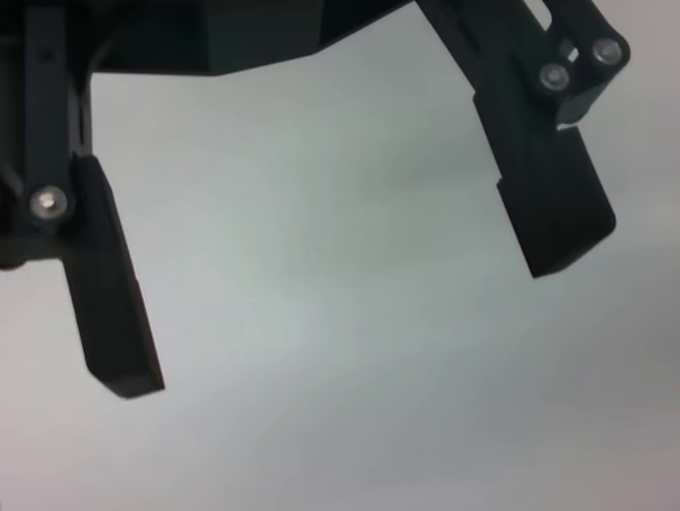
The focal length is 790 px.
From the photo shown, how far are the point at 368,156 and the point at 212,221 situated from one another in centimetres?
7.0

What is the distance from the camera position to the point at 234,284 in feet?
0.99

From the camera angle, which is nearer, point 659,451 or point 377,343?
point 659,451

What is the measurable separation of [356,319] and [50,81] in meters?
0.17

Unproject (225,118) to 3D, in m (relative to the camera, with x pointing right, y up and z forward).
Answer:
(-0.052, 0.062, 0.360)

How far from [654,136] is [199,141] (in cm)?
19.0

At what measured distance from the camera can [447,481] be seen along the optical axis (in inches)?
9.41

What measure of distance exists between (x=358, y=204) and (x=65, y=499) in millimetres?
149

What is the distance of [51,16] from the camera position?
13.4 centimetres

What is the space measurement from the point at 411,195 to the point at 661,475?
0.445ft

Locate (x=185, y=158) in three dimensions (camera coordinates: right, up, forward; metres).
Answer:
(-0.068, 0.043, 0.349)

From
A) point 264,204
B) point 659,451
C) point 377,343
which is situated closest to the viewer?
point 659,451

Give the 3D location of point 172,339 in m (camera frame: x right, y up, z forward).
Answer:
(-0.061, -0.031, 0.291)

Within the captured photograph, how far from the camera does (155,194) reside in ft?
1.11

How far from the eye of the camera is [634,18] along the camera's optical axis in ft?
1.14

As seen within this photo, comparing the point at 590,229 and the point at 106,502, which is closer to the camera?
the point at 590,229

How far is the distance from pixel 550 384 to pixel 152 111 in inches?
8.85

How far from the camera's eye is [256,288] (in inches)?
11.73

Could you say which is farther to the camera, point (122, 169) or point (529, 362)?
point (122, 169)

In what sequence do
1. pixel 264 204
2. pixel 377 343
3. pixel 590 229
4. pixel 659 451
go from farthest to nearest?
1. pixel 264 204
2. pixel 377 343
3. pixel 659 451
4. pixel 590 229

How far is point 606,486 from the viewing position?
22.9 cm

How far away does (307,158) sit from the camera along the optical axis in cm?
33.4

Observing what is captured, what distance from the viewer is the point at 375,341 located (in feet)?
0.90
